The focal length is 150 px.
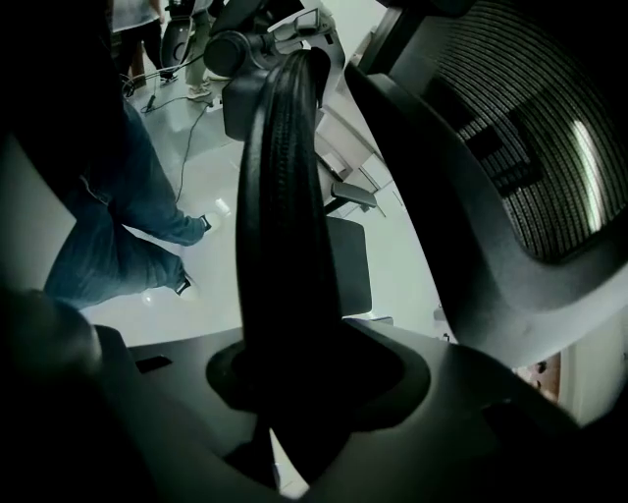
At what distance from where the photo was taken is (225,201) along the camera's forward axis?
95.9 centimetres

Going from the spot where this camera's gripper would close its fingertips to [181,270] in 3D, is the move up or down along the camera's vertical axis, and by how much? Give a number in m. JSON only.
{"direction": "down", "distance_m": 0.072}

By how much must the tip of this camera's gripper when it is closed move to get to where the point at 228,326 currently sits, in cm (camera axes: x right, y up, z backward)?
(-51.7, -41.1, -63.9)

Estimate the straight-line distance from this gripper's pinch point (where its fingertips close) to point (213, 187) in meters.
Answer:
1.25

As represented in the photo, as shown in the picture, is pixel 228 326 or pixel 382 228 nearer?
pixel 228 326

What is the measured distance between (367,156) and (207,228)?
1.13 metres

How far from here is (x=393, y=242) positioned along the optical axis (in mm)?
1649

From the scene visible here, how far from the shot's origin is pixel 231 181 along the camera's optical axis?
101.3 cm

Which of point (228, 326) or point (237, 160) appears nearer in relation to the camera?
point (228, 326)

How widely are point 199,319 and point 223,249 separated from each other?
1.505 ft

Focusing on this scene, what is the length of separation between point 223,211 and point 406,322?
2095 millimetres

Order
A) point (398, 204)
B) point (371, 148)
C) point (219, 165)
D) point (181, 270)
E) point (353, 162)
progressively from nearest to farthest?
point (181, 270) < point (371, 148) < point (219, 165) < point (353, 162) < point (398, 204)

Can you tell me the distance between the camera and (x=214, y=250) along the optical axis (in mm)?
844

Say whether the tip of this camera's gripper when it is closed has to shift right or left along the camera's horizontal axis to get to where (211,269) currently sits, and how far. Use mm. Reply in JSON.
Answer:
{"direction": "left", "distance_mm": 642}

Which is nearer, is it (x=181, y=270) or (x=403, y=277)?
(x=181, y=270)

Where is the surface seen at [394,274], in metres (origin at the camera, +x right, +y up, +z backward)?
(0.879, -0.290, -1.530)

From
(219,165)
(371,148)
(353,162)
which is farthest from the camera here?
(353,162)

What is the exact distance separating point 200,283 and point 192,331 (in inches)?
11.40

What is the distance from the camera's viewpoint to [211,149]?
0.74m

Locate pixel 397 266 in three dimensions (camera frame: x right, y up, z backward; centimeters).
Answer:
(94.5, -20.9, -158.4)

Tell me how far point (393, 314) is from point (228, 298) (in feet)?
5.03

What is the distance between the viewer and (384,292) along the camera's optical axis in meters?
1.40

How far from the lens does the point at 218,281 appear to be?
0.80 meters

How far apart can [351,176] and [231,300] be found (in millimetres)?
1159

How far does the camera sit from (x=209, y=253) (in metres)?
0.82

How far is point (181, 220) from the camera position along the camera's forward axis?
0.58 meters

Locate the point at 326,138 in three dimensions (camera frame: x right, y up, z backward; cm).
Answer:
(9.1, 100.9, -116.7)
